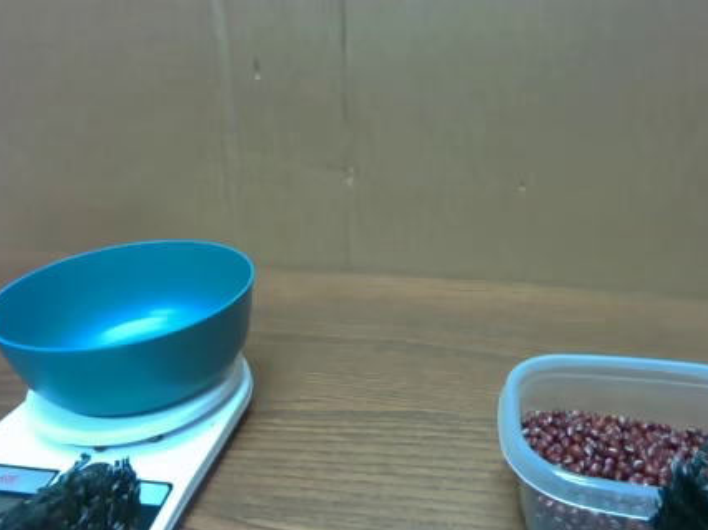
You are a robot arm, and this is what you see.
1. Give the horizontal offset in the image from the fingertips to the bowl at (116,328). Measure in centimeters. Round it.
Left: 23 centimetres.
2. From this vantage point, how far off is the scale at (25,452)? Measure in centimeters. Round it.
Approx. 33 centimetres.
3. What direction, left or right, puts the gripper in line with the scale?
Left.
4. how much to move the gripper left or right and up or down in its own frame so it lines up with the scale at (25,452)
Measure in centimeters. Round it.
Left: 23 centimetres, then down: 15 centimetres.
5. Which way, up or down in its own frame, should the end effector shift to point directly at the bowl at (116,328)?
Down.
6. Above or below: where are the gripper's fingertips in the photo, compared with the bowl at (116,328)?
Below.
